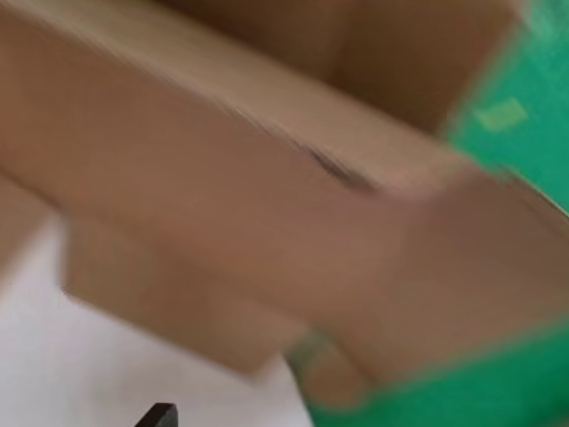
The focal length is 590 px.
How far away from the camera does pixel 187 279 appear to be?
0.352 m

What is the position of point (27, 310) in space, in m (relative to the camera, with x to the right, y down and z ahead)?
(-0.134, 0.050, 0.333)

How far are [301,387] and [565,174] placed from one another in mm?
255

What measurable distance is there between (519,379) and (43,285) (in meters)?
0.289

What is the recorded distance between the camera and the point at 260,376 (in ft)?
1.117

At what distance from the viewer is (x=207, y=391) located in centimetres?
33.4

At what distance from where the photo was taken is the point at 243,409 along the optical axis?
33.3 centimetres

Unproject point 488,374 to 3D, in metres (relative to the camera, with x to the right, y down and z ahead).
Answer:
(0.128, 0.101, 0.366)

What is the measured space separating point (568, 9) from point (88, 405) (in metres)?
0.474

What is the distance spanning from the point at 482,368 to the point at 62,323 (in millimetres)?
246

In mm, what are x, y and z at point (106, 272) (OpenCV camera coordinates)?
(-98, 32, 346)

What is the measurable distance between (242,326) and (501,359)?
0.545ft

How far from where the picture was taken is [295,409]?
1.109 feet

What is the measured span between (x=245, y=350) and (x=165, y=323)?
0.047 meters

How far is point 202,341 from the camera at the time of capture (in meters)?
0.342

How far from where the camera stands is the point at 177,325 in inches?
13.50

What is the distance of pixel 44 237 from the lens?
0.346 m

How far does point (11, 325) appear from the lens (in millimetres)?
329
